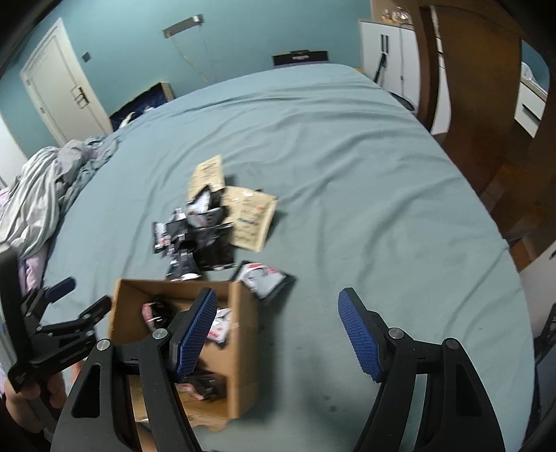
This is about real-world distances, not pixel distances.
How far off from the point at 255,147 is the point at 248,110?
0.19 metres

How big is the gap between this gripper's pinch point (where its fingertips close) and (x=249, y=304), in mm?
92

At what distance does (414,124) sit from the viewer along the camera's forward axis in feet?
1.25

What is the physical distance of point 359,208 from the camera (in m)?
0.29

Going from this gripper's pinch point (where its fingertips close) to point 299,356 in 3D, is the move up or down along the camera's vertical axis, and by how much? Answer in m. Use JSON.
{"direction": "down", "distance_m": 0.095}

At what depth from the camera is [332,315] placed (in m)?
0.22

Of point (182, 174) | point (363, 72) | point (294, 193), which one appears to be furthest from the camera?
point (363, 72)

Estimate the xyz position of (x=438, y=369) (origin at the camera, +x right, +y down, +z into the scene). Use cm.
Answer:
(6.4, 5.2, 5.3)

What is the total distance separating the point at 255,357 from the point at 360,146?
0.38m

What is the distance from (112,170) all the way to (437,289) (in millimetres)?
860

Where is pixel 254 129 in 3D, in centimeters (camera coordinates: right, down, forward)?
(-5.2, -24.5, 44.9)

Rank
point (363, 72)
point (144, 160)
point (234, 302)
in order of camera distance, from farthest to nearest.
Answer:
point (363, 72) > point (144, 160) > point (234, 302)

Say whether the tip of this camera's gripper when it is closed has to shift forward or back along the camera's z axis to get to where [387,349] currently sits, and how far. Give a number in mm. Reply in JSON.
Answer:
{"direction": "back", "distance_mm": 62}

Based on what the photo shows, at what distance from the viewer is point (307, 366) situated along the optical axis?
20.0 centimetres

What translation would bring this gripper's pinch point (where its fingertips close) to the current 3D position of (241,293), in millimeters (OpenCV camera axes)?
(-33, 16, 61)

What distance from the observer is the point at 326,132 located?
1.294 feet

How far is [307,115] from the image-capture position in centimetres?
44.0

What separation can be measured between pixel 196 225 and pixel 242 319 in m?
0.17

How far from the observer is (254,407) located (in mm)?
182

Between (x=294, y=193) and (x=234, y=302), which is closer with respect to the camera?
(x=234, y=302)

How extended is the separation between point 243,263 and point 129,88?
81.05 inches

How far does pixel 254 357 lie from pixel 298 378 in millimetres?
53

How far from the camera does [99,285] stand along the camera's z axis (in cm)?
30.2

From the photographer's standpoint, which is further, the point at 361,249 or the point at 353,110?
the point at 353,110

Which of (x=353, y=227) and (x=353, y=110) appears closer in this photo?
(x=353, y=227)

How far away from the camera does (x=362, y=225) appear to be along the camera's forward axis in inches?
10.79

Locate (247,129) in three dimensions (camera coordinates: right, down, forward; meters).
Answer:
(-0.067, -0.245, 0.452)
